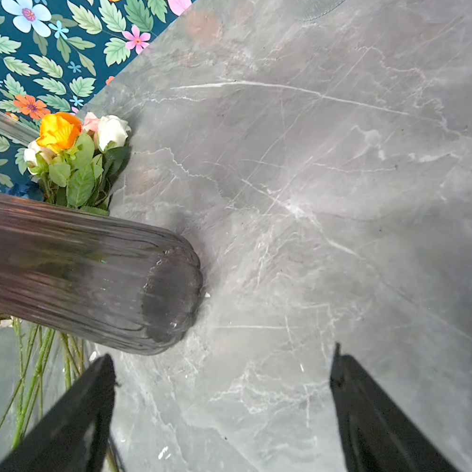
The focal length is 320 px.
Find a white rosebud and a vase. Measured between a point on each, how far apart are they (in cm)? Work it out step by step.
White rosebud: at (113, 130), depth ≈ 48.5 cm
Vase: at (98, 277), depth ≈ 22.6 cm
Difference across the image ≈ 16.4 cm
Depth difference = 48.5 − 22.6 = 25.9 cm
Total distance = √(difference across the image² + depth difference²) = √(16.4² + 25.9²) = 30.7 cm
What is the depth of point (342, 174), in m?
0.232
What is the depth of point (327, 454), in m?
0.173
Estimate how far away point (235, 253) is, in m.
0.272
